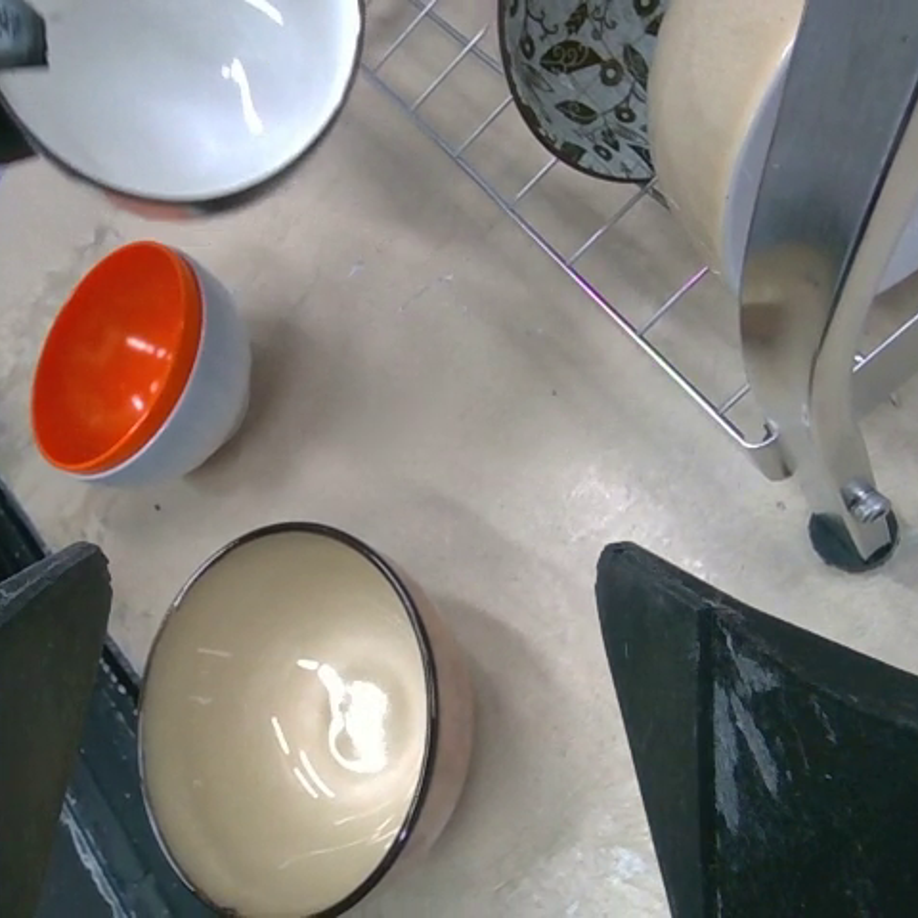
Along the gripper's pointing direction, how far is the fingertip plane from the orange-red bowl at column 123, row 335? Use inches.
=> Projected onto the approach axis, the distance from the fingertips to the orange-red bowl at column 123, row 335 comes to 9 inches.
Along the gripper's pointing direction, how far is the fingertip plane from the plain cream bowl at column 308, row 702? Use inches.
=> Projected onto the approach axis, the distance from the fingertips to the plain cream bowl at column 308, row 702 comes to 2 inches.
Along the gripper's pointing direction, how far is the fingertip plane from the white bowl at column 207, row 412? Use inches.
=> Projected onto the approach axis, the distance from the fingertips to the white bowl at column 207, row 412 comes to 7 inches.
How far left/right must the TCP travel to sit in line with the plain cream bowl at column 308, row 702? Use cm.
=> The lateral move that lines the hand up with the plain cream bowl at column 308, row 702 is 2 centimetres left.
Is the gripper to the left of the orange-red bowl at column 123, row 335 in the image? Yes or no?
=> No
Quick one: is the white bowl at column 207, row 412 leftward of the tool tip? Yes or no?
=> Yes
